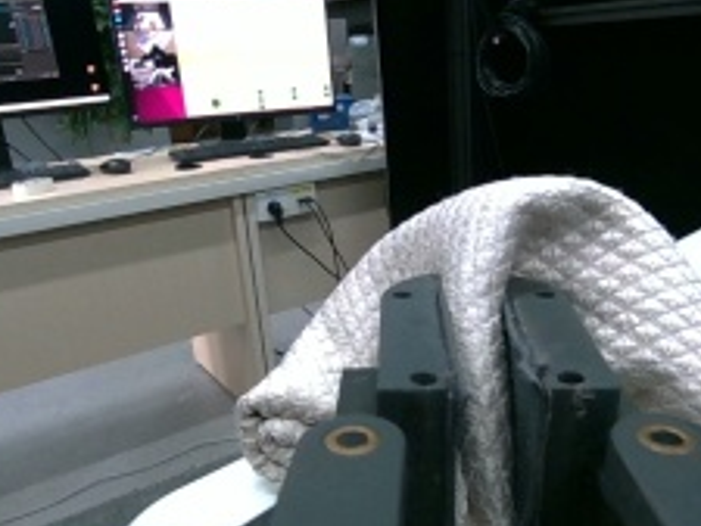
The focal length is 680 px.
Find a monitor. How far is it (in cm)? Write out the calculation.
Location: (222, 54)
Edge pixels: (119, 63), (328, 63)
Apparent size = 328 - 119 = 209 px
Real size ≈ 58.5 cm
Distance from the camera = focal length × real size / apparent size = 680 × 58.5 / 209 = 190.3 cm
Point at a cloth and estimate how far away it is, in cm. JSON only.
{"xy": [553, 231], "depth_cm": 11.1}
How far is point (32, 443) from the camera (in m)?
1.903
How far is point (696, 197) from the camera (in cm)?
126.7
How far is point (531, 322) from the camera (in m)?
0.091
